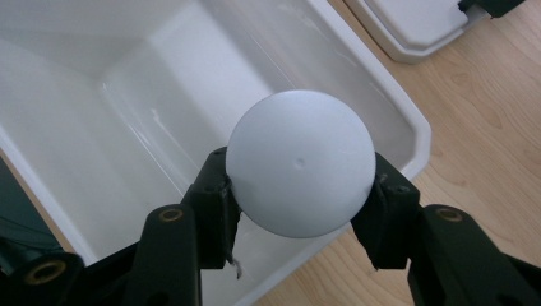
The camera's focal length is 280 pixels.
**farther from camera: the point at (327,77) or the pale ball?**
The point at (327,77)

**Depth estimate for the point at (287,114), please. In centimeters, please. A rough figure will do.**
8 cm

**Find the depth of the point at (310,97). In centimeters, please. A rough figure will do.**
8 cm

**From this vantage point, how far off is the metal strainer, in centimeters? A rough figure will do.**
This photo doesn't show any metal strainer.

